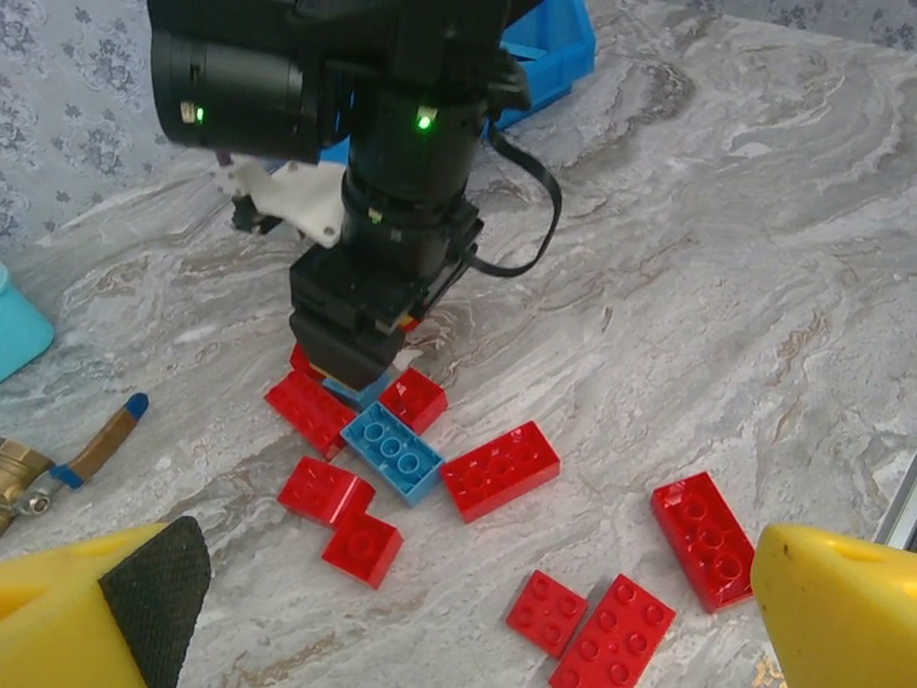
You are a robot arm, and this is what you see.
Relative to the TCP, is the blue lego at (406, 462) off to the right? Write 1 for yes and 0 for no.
0
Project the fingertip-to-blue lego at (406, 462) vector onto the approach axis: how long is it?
20.6 cm or so.
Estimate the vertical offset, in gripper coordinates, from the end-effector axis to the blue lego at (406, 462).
It's 13.8 cm down.
